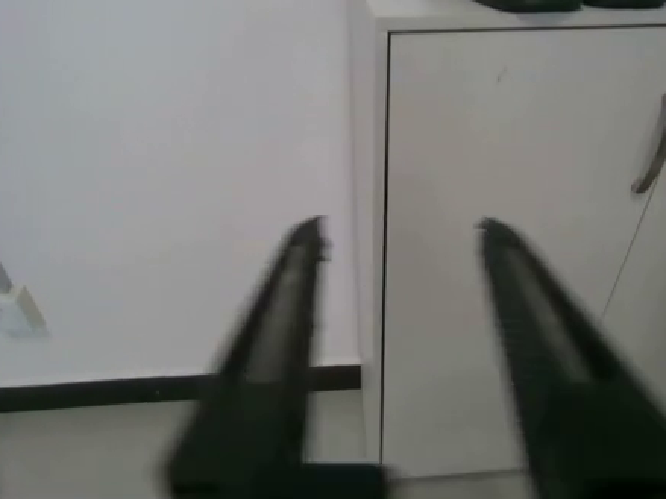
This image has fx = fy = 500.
How much distance separates the camera from the point at (428, 141)?
(a) 40.9cm
(b) 74.0cm
a
Need depth of the point at (493, 390) from the camera.
(a) 101.5cm
(b) 158.0cm
(c) 41.9cm
(d) 65.2cm
d
Report the depth value at the point at (376, 263).
(a) 48.5cm
(b) 24.4cm
a
Which one is farther, camera-wise: the point at (577, 187) or the point at (329, 102)?
(a) the point at (329, 102)
(b) the point at (577, 187)
a
Pick the farther one: the point at (346, 111) or the point at (630, 184).
(a) the point at (630, 184)
(b) the point at (346, 111)
b
What's the 3D distance the point at (630, 184) to the point at (376, 263)?
(a) 15.1cm
(b) 5.2cm
(c) 8.8cm
(d) 25.7cm
d
Straight-line distance, the point at (577, 187) to the point at (493, 390)?
(a) 68.1cm
(b) 15.0cm
(c) 32.0cm
c
